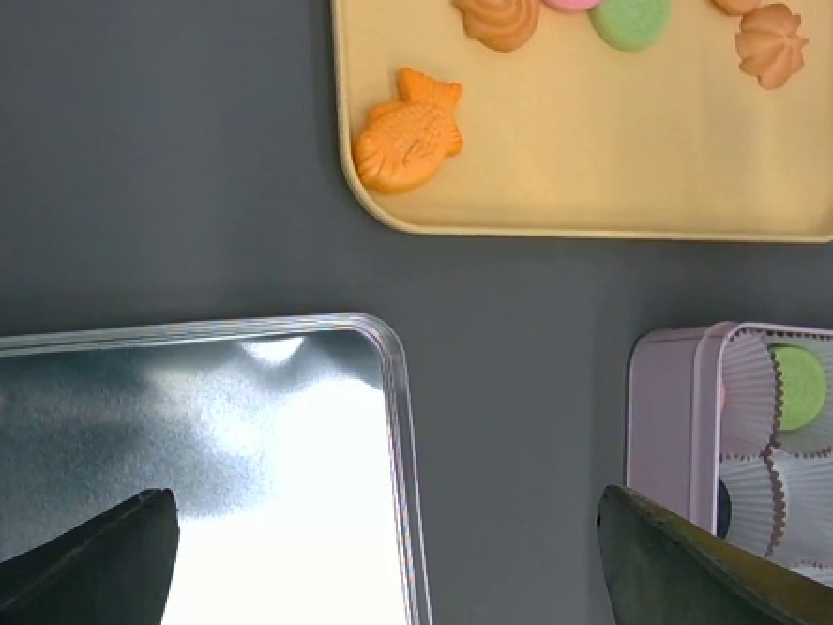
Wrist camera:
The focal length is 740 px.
[request] What's the z-distance of the fish-shaped orange cookie at (411, 134) from the camera, in cm? Reply in plain English.
[reply] It's 29.9 cm away.
[request] Tell me the width of the fish-shaped orange cookie at (411, 134) in the real world. (Unit: cm) Reply in plain English.
[reply] Best guess: 4.0 cm.
[request] Looking at this photo, what's the depth of the green cookie at (631, 15), in cm? Reply in plain English.
[reply] Its depth is about 34.9 cm.
